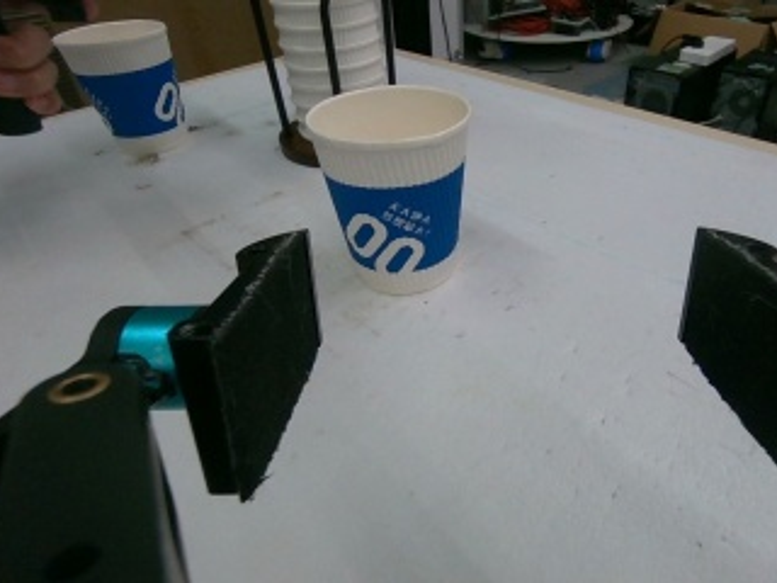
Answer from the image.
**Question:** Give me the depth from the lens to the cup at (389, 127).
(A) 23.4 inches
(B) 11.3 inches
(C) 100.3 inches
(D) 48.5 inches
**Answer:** (B)

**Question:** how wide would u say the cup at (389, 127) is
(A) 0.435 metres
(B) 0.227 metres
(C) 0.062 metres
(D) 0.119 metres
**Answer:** (C)

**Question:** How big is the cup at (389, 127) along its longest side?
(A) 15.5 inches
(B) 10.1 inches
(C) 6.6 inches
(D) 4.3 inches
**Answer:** (D)

